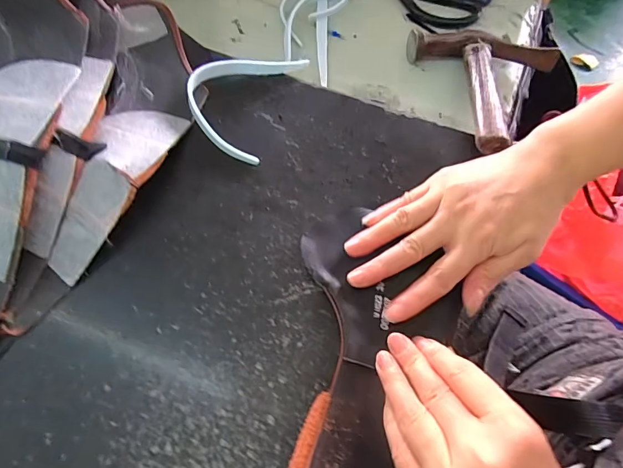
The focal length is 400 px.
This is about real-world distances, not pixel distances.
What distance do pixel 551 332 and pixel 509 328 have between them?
1.62 inches

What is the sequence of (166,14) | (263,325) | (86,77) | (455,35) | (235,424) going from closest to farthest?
(235,424) → (263,325) → (86,77) → (166,14) → (455,35)

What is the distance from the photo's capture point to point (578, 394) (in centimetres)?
29.4

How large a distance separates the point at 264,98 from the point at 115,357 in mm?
236

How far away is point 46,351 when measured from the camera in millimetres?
251

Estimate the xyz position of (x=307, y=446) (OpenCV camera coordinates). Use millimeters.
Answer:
(-2, 114, 214)

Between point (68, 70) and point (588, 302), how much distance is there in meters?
0.752

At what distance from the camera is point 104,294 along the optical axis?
26.7cm

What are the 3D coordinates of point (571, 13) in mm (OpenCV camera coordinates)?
(1098, -934, 1677)

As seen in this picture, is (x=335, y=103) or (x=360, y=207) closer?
(x=360, y=207)

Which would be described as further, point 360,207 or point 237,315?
point 360,207

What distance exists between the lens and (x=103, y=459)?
226 mm

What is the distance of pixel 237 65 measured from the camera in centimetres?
35.2

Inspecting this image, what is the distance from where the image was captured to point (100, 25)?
12.22 inches

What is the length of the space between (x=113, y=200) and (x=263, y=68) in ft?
0.578

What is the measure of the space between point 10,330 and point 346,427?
0.719 feet

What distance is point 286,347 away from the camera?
0.837 ft

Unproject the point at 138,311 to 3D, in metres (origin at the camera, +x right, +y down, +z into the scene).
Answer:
(-0.115, 0.052, 0.264)

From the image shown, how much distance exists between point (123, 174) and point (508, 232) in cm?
26.2

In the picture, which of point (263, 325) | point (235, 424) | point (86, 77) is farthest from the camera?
point (86, 77)

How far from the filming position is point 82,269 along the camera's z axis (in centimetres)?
27.0

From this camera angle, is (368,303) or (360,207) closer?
(368,303)

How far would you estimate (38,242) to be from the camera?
26.5cm
